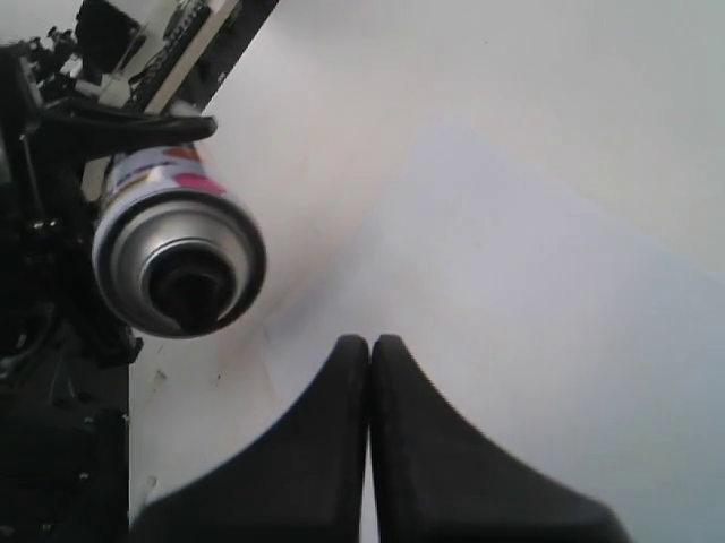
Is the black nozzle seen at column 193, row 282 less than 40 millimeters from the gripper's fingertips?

no

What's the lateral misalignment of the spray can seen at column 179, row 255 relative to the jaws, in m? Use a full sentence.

The lateral shift required before the jaws line up with the spray can seen at column 179, row 255 is 0.064 meters to the left.

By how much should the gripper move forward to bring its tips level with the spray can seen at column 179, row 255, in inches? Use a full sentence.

The spray can seen at column 179, row 255 lies ahead of the gripper tips, along the gripper axis, by 3.2 inches.

